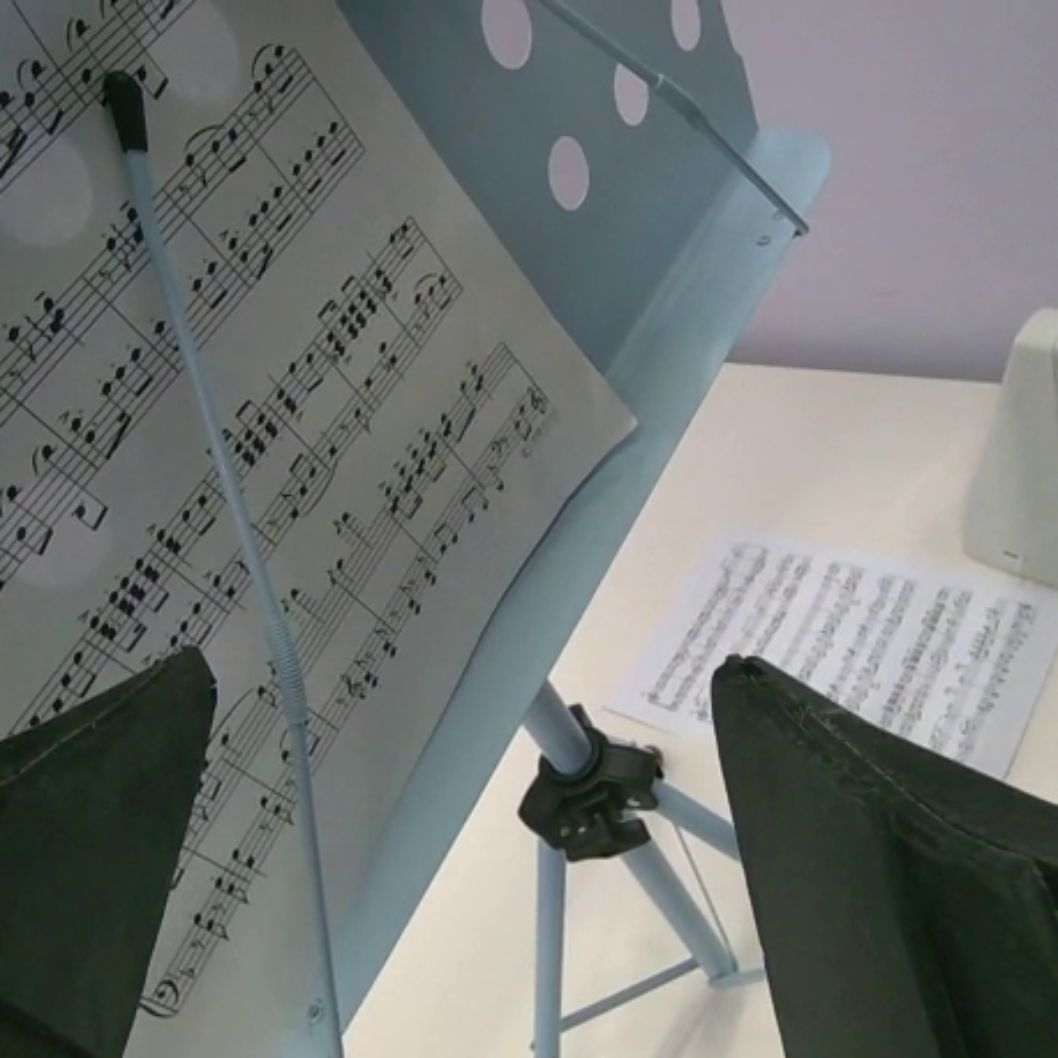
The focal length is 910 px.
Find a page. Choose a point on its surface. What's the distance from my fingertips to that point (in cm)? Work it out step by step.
Where the fingertips would meet: pixel (463, 679), depth ≈ 14.9 cm
Page: pixel (936, 657), depth ≈ 66.4 cm
Ahead = object depth - fingertip depth = 66.4 - 14.9 = 51.5 cm
Right of the fingertips ≈ 32.7 cm
Down from the fingertips ≈ 4.9 cm
Straight-line distance = √(ahead² + right² + down²) = √(51.5² + 32.7² + 4.9²) = 61.2 cm
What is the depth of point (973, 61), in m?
0.66
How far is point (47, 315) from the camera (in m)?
0.16
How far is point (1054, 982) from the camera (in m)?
0.06
